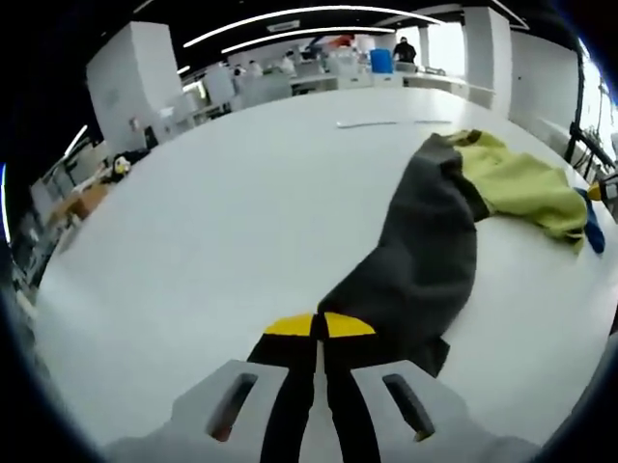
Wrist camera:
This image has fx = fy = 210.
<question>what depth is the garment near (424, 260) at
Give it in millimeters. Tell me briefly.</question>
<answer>The distance between the lens and the garment near (424, 260) is 122 mm.</answer>
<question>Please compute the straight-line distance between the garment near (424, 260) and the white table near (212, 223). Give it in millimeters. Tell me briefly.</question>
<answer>The straight-line distance between the garment near (424, 260) and the white table near (212, 223) is 217 mm.</answer>
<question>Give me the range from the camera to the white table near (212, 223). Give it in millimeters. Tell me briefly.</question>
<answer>The range from the camera to the white table near (212, 223) is 218 mm.</answer>
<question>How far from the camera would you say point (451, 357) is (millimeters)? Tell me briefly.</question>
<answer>Looking through the camera, point (451, 357) is about 88 mm away.</answer>
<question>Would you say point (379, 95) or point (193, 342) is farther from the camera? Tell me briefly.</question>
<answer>Comparing how far point (379, 95) and point (193, 342) are from the camera, the farther is point (379, 95).</answer>
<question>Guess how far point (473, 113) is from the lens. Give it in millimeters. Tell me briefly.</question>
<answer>The distance between the lens and point (473, 113) is 460 mm.</answer>
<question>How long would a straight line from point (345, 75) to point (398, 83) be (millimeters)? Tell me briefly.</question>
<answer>Taking depth into account, point (345, 75) and point (398, 83) are 642 mm apart.</answer>
